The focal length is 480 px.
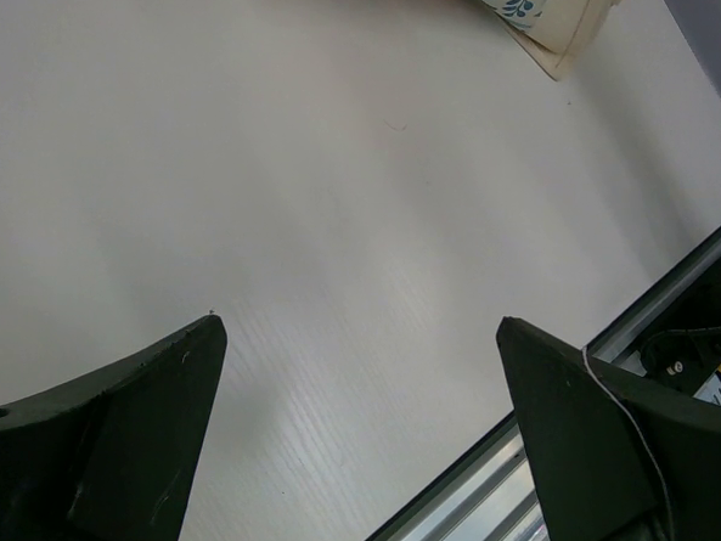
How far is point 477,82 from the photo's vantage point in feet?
1.317

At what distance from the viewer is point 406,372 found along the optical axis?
1.043 feet

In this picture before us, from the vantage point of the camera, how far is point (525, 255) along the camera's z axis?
14.94 inches

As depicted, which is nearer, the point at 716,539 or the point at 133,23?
the point at 716,539

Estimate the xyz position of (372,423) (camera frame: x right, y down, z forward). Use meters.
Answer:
(0.008, 0.098, 0.301)

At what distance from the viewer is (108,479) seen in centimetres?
8.4

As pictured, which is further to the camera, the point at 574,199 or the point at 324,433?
the point at 574,199

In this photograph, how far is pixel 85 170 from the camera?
0.271 metres

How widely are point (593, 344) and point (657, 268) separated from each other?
118 mm

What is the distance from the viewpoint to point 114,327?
0.259 meters

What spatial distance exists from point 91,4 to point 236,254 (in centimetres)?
17.9

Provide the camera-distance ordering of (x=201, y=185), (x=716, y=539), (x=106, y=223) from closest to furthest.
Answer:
(x=716, y=539), (x=106, y=223), (x=201, y=185)

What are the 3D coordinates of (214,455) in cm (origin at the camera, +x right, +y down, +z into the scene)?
(-8.1, 10.3, 26.4)

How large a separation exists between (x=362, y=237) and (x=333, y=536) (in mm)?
187

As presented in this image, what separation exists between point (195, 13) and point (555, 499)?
1.132 ft

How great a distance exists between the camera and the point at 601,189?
16.97 inches

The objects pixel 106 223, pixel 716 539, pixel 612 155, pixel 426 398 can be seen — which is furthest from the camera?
pixel 612 155

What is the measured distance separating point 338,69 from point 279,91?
5.2 cm

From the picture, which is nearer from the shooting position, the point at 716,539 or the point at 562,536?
the point at 716,539

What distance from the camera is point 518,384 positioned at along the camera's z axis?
0.134 m

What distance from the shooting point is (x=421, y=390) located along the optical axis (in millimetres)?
319

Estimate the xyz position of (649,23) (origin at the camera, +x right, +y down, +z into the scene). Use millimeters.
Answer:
(327, -279, 523)

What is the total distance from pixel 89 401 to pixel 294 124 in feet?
0.898
